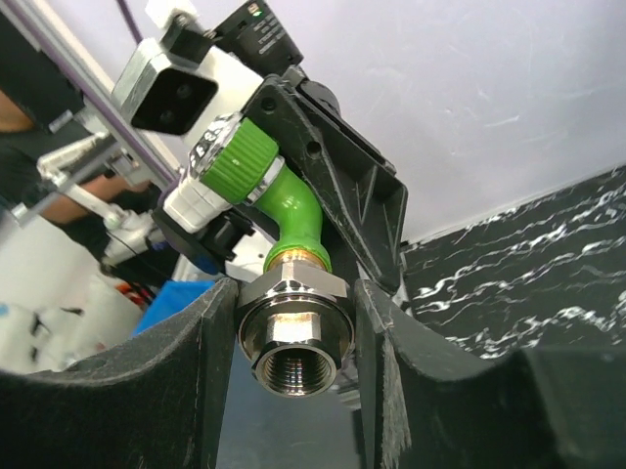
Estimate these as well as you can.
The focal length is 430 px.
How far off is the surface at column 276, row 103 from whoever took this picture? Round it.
~0.22 metres
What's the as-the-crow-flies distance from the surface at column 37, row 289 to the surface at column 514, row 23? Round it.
~2.44 metres
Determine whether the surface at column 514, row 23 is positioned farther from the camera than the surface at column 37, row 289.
No
